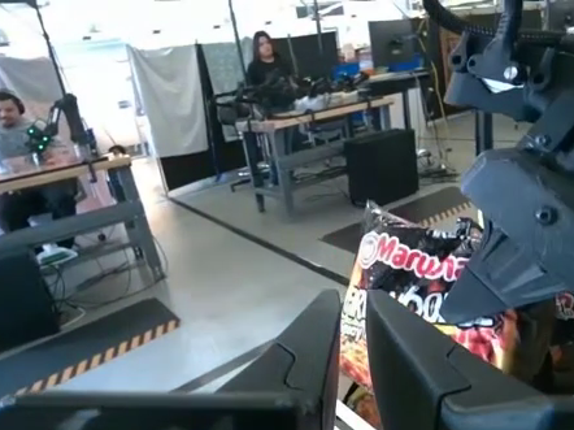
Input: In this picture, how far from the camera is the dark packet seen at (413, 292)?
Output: 21.5 cm
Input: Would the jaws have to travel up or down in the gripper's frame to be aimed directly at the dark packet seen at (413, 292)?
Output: down
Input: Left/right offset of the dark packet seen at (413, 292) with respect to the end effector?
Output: 3.8 cm right
